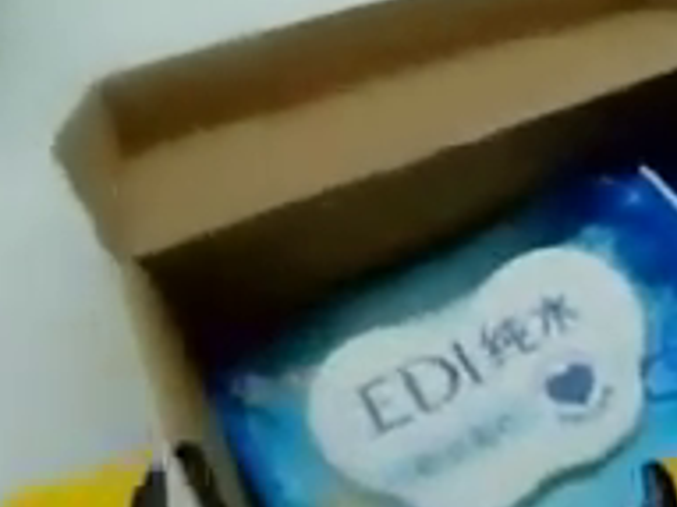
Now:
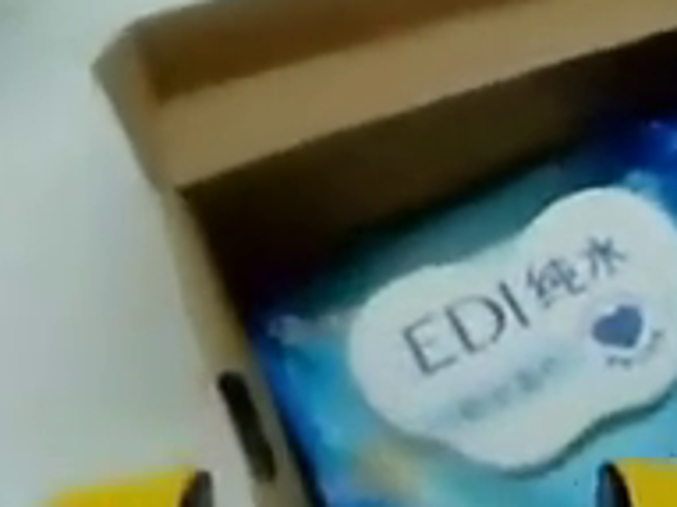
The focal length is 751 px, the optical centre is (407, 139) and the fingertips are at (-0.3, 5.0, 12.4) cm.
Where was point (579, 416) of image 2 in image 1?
[532, 471]
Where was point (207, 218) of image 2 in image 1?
[166, 286]
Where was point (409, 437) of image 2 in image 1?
[366, 492]
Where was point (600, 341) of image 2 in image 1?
[553, 398]
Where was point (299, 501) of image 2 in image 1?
out of view
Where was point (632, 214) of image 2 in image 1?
[586, 271]
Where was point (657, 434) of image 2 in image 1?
[606, 490]
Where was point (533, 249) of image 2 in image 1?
[487, 309]
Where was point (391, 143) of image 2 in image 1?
[353, 201]
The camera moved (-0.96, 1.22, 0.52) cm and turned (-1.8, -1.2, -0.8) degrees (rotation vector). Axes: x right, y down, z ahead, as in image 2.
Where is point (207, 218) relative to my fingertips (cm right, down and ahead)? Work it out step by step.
Match in image 1: (166, 286)
Lens distortion: too large to triangulate
Estimated depth ~ 20.5 cm
Right of the camera = (x - centre x) * depth / focal length = (207 - 407) * 20.5 / 751 = -5.5 cm
Down from the camera = (y - centre y) * depth / focal length = (218 - 139) * 20.5 / 751 = 2.2 cm
From the fingertips = (right, down, depth) - fingertips = (-5.5, 2.2, 20.5) - (-0.3, 5.0, 12.4) = (-5.2, -2.8, 8.1) cm
Is that point where the fingertips would close? no
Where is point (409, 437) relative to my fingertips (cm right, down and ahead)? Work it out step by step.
Match in image 1: (366, 492)
Lens distortion: too large to triangulate
Estimated depth ~ 19.7 cm
Right of the camera ~ 0.1 cm
Down from the camera ~ 8.3 cm
From the fingertips = (right, down, depth) - fingertips = (0.1, 8.3, 19.7) - (-0.3, 5.0, 12.4) = (0.4, 3.3, 7.3) cm
Is that point where the fingertips would close? no
